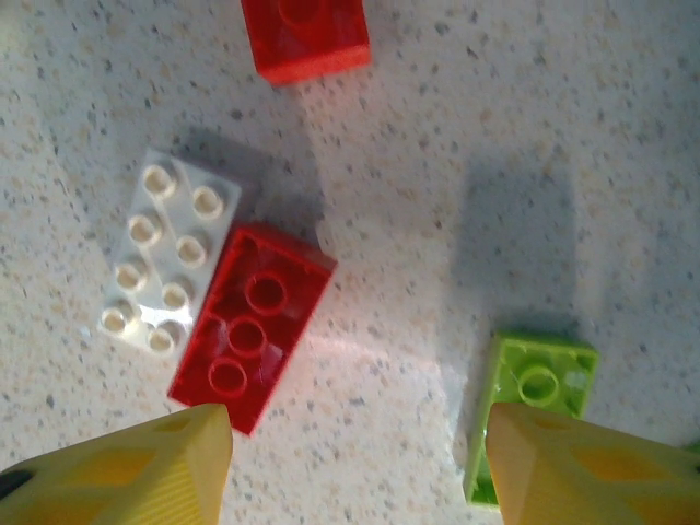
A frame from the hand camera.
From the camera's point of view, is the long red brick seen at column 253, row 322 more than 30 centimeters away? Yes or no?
no
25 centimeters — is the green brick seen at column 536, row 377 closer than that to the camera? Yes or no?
yes
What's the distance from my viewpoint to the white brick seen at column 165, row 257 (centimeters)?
Approximately 13.4 centimeters.
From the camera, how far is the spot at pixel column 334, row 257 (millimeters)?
It's roughly 149 millimeters from the lens.
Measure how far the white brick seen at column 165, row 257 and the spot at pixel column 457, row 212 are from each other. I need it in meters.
~0.095 meters
